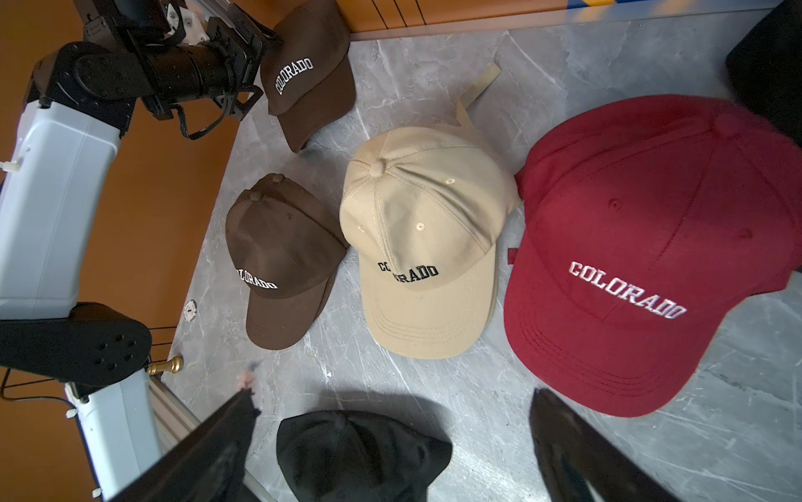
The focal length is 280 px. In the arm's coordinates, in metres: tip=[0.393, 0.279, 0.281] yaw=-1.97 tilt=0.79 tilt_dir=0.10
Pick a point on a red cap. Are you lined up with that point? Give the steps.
Red cap: at (650, 243)
Spot straight below the gripper: (492, 338)
Error right in the image: about 0.123 m
Error up in the image: about 0.072 m
Image right, in the arm's axes = (cos(yaw), sin(yaw)) = (cos(-1.97), sin(-1.97)) = (-0.389, -0.921)
Image up, in the arm's axes = (-sin(yaw), cos(yaw)) = (0.921, -0.389)
Move = error right * image right + error up * image up = 0.123 * (-0.389, -0.921) + 0.072 * (0.921, -0.389) = (0.018, -0.141) m
Target = tip + move = (0.393, 0.279) + (0.018, -0.141) = (0.411, 0.138) m
Length of the move = sqrt(0.018^2 + (-0.141)^2) = 0.142 m
Lined up (within 0.02 m)? 0.142 >= 0.02, so no
